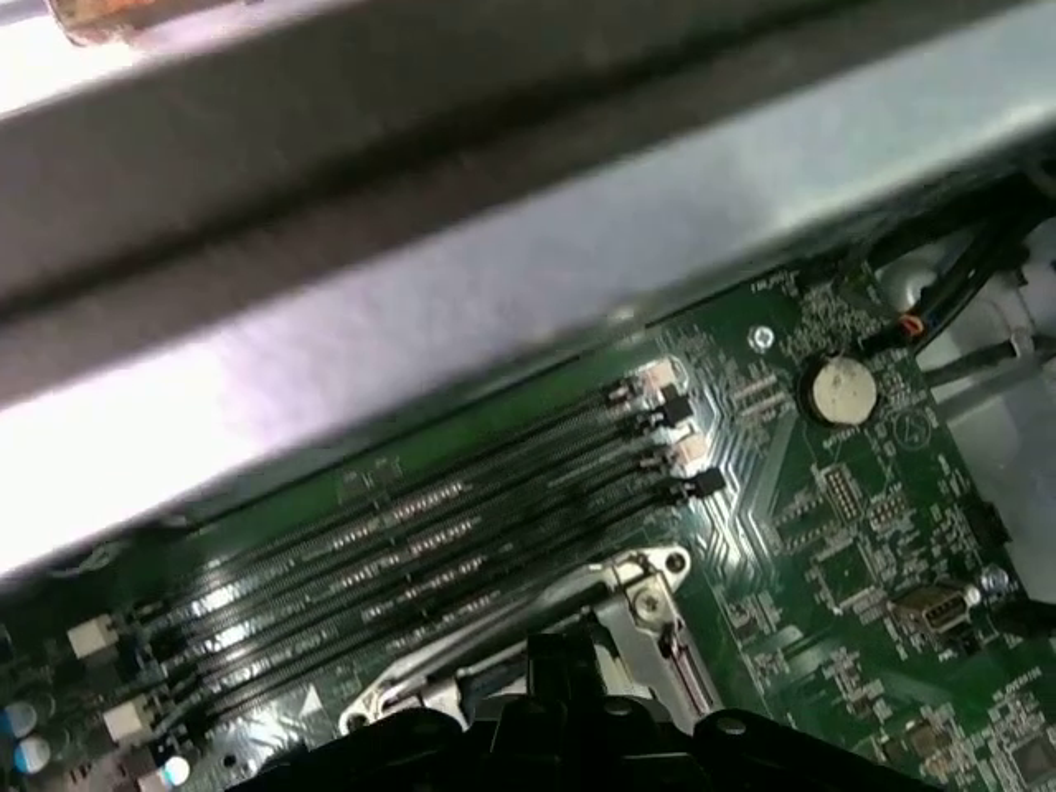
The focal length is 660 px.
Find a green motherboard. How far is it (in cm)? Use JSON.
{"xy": [233, 631], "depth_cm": 16.5}
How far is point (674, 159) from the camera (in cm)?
3.3
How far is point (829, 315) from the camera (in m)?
0.20
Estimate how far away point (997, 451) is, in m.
0.21
